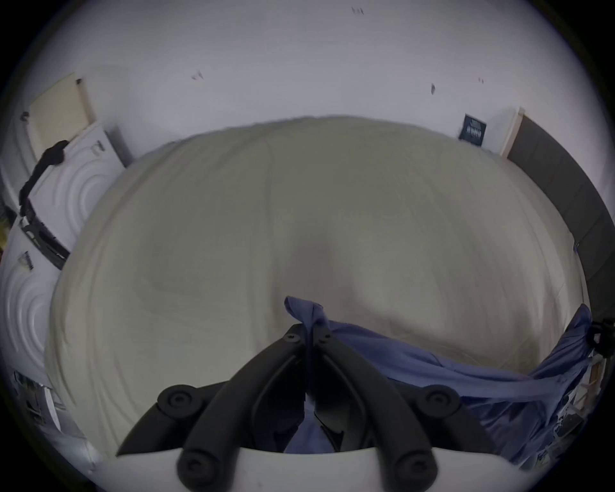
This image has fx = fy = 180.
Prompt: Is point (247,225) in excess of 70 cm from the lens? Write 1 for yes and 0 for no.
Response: 0

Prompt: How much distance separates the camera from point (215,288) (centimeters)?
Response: Depth: 23.2 cm.

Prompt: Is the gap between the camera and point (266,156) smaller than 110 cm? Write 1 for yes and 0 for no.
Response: 1

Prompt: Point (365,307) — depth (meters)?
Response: The depth is 0.210 m.

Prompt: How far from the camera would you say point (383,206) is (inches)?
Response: I'd estimate 12.0 in.

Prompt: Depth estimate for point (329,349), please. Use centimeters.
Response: It's about 7.8 cm away.

